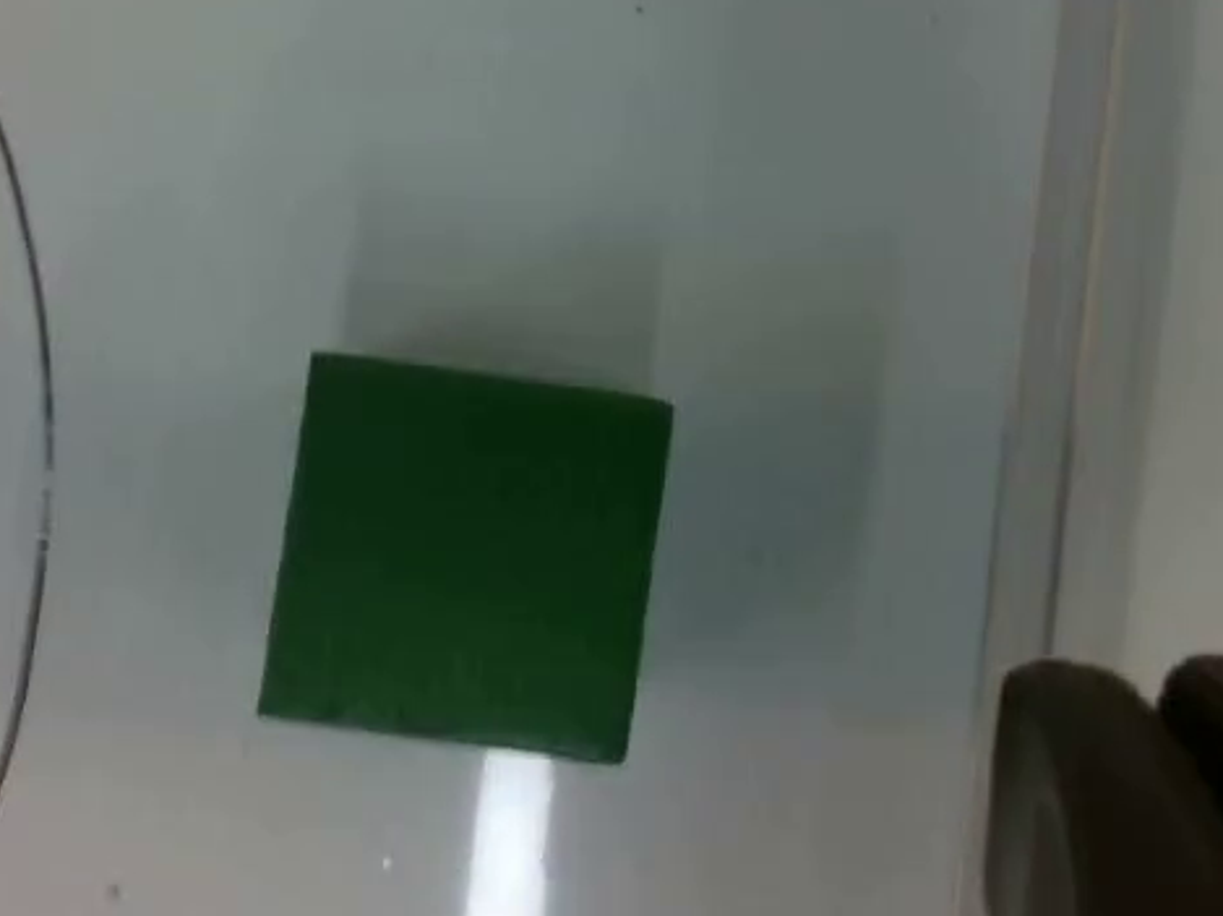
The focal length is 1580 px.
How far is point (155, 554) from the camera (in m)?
0.26
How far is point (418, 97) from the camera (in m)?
0.26
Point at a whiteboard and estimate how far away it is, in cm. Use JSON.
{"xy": [619, 76], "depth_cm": 26.3}
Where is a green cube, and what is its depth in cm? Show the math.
Location: (462, 588)
Edges: (441, 737), (492, 375)
Apparent size = √((492 - 441)² + (737 - 375)²) = 366 px
Physical size ≈ 4.8 cm
Distance = focal length · physical size / apparent size = 1580 · 4.8 / 366 = 20.7 cm
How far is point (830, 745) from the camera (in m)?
0.26
